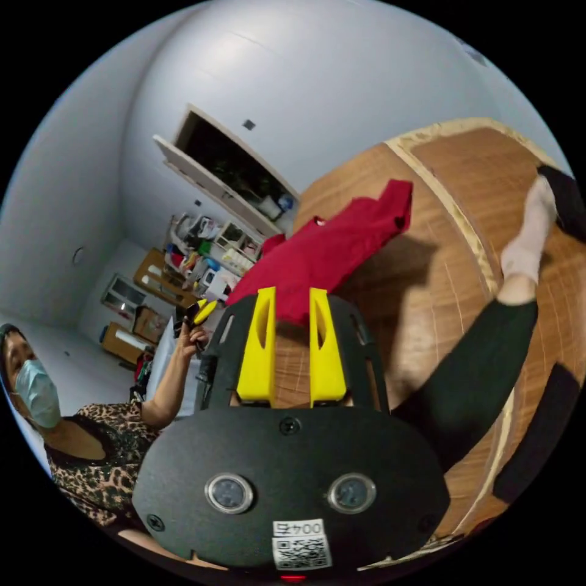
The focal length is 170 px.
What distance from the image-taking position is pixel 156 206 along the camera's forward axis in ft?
9.44

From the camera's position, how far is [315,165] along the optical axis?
181.8 cm

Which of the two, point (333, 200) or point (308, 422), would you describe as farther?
point (333, 200)

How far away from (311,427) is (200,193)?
357.2 centimetres

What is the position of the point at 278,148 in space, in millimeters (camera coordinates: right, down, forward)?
(-163, -1920, 1722)

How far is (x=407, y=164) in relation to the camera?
62.8 centimetres

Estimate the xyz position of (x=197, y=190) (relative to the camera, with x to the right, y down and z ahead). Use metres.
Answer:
(-1.720, -1.929, 2.486)

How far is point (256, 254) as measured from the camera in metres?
3.28

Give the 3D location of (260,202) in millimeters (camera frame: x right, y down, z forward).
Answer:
(-741, -2256, 3701)

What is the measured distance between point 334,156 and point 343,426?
242.3cm

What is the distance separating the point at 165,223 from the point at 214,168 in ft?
5.98

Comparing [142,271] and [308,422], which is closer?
[308,422]

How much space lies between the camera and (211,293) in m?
2.94

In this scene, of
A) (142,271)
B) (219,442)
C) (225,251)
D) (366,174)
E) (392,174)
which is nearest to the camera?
(219,442)

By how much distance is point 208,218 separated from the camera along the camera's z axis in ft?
9.62

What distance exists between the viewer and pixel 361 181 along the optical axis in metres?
0.86

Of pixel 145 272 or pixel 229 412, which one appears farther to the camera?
pixel 145 272

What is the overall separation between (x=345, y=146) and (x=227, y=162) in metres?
2.53

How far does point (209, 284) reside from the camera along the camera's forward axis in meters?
2.92

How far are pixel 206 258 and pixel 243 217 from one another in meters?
1.05

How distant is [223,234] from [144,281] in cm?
352.5

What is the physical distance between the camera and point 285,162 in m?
1.88

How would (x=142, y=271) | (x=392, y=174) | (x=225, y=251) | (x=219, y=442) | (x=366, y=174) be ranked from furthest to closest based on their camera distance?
(x=142, y=271) → (x=225, y=251) → (x=366, y=174) → (x=392, y=174) → (x=219, y=442)
